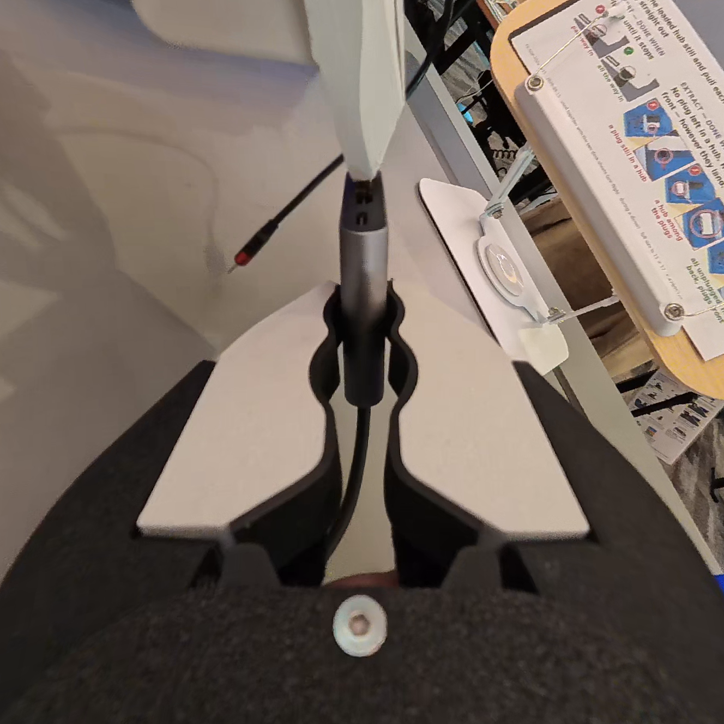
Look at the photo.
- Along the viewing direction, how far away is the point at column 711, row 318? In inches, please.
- 11.8 in
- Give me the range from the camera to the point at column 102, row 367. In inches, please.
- 6.4 in
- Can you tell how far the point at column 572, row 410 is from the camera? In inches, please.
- 3.3 in
